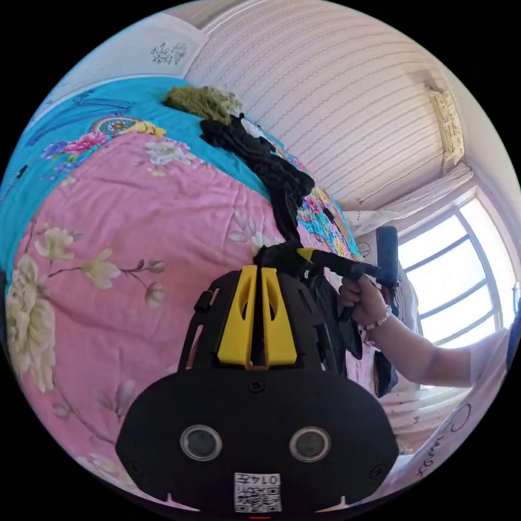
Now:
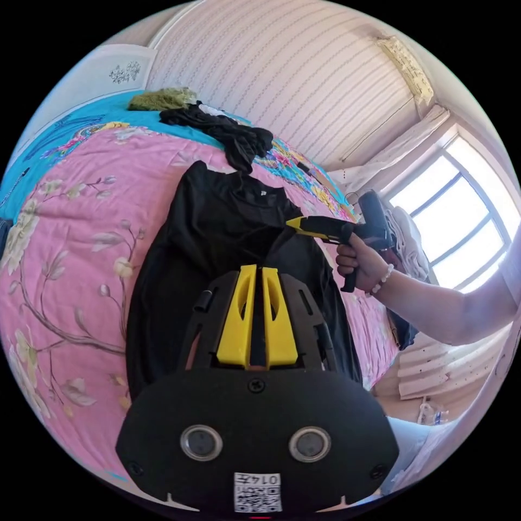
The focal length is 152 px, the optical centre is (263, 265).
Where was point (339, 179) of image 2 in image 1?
[352, 220]
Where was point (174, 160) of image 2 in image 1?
[230, 228]
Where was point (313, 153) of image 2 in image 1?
[334, 190]
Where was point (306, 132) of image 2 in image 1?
[333, 169]
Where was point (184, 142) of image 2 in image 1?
[234, 187]
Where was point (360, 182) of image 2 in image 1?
[371, 226]
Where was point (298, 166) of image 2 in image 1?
[324, 212]
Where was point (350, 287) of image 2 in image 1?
moved
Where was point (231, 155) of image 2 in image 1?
[279, 214]
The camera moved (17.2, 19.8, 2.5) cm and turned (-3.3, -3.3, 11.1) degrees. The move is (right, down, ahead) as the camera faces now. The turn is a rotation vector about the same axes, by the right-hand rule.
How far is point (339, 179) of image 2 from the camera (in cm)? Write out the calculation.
Same point in image 1: (352, 220)
Lens distortion: too large to triangulate
Estimated depth ~ 179.9 cm
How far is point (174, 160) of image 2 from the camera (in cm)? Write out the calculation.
Same point in image 1: (230, 228)
Lens distortion: too large to triangulate
Estimated depth ~ 32.1 cm
